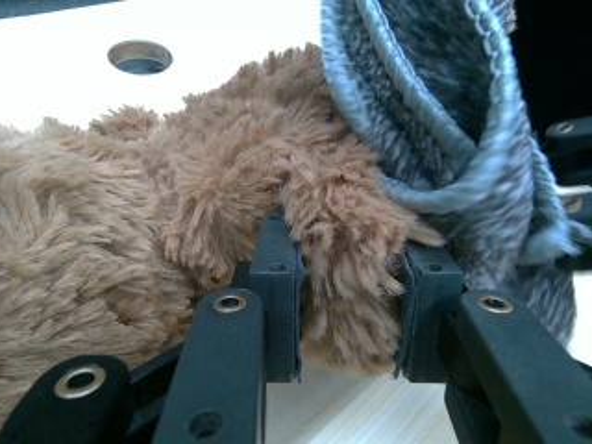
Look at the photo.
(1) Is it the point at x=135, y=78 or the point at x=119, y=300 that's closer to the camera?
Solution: the point at x=119, y=300
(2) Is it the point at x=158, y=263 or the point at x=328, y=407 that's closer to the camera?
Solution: the point at x=158, y=263
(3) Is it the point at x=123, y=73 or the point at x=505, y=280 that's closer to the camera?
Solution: the point at x=505, y=280
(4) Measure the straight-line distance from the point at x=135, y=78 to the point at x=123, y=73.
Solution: about 1.1 centimeters
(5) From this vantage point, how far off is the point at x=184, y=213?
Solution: about 9.9 centimeters
